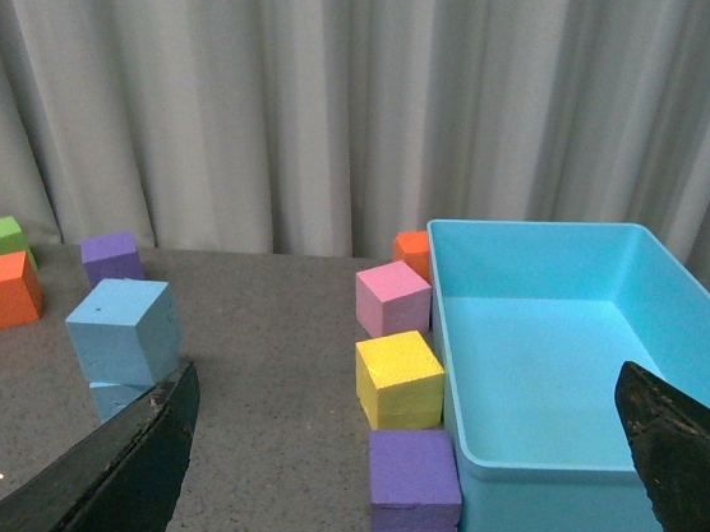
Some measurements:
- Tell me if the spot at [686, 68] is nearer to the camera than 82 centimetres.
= Yes
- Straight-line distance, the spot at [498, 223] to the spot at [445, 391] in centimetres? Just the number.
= 23.7
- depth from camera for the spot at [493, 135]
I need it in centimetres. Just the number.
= 65.9
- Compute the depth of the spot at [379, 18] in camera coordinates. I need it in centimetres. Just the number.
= 59.5
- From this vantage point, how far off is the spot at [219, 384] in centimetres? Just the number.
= 49.3
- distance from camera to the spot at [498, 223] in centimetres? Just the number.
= 57.5
